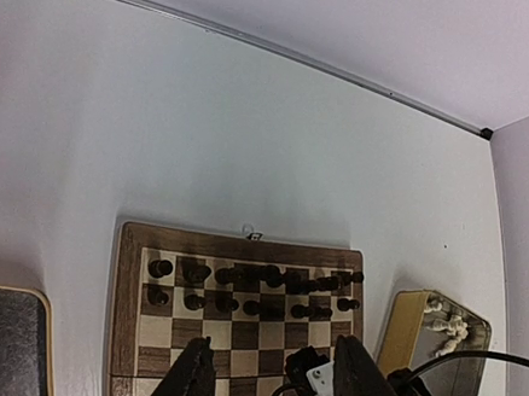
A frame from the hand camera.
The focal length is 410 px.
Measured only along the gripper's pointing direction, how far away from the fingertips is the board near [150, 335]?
Close to 166 mm.
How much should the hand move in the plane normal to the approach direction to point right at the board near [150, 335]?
Move 116 mm left and 212 mm down.
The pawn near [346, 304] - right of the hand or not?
Yep
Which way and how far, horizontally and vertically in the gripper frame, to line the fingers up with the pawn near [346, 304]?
You'd move 78 mm right and 268 mm down.
